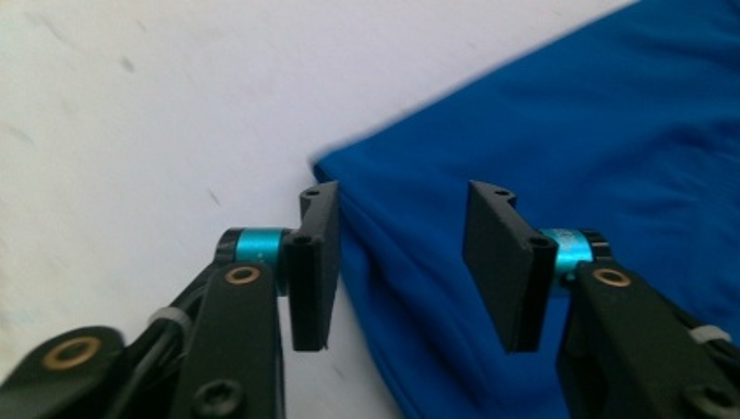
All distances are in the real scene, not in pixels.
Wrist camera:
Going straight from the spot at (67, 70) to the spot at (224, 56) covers 7.8 cm.
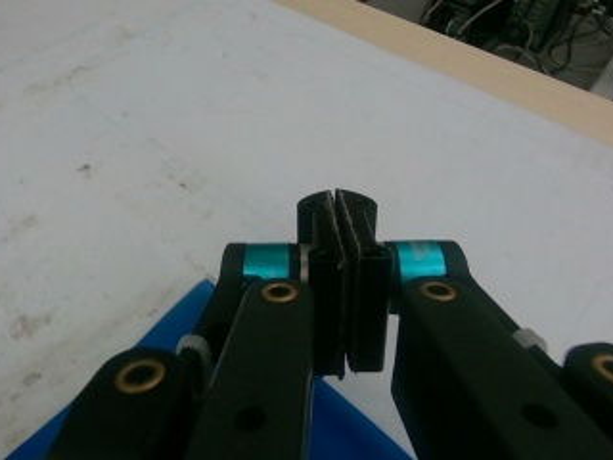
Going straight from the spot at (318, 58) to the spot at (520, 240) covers 21.8 cm.
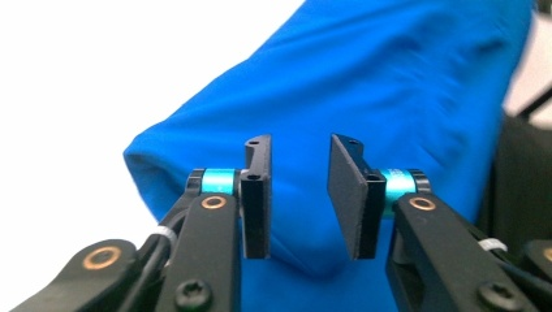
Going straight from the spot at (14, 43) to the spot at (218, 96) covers 21.4 cm.
